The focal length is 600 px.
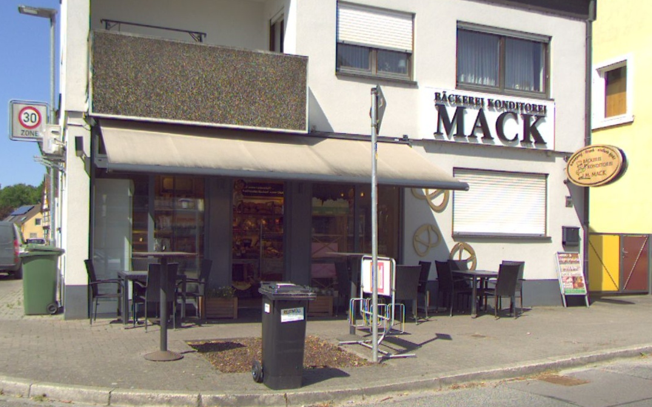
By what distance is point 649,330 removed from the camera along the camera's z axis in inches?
374

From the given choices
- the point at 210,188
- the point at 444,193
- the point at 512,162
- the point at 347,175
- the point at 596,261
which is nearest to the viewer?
the point at 347,175

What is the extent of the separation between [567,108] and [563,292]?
3.79 m

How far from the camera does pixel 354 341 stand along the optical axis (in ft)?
25.3

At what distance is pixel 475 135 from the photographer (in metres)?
12.3

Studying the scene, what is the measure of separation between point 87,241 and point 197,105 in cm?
271

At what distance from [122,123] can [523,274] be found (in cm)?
860

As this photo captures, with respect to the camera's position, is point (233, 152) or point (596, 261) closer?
point (233, 152)

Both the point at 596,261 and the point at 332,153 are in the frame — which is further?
the point at 596,261

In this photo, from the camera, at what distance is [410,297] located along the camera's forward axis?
9.88 metres

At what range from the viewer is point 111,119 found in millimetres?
9042

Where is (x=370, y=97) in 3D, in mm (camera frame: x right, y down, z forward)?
(464, -1123, 6738)

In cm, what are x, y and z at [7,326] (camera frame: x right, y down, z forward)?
(-436, 161, 769)

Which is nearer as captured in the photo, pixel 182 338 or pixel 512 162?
pixel 182 338

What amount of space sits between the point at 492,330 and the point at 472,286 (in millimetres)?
1854

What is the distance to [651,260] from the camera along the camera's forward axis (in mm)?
16494

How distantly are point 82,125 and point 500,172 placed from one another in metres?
8.23

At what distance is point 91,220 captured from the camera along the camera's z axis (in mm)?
9410

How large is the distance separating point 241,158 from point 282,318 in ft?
12.9

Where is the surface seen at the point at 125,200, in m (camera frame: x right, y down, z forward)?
(-3.37, -0.05, 9.71)

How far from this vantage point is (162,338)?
7284 mm

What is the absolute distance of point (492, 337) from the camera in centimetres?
848

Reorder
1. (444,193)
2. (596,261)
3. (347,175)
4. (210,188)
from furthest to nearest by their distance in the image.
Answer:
(596,261)
(444,193)
(210,188)
(347,175)
